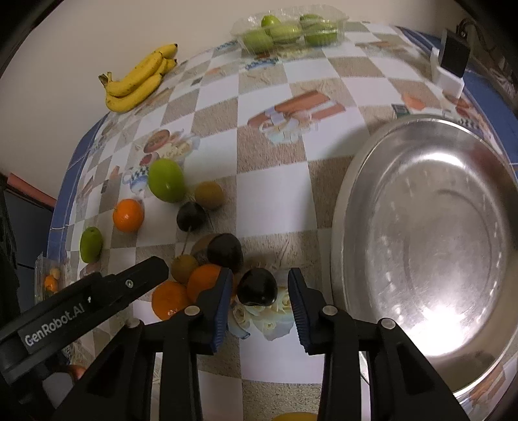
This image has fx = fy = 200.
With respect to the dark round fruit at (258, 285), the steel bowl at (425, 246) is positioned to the right in the frame.
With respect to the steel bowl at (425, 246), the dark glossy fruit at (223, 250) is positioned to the left in the frame.
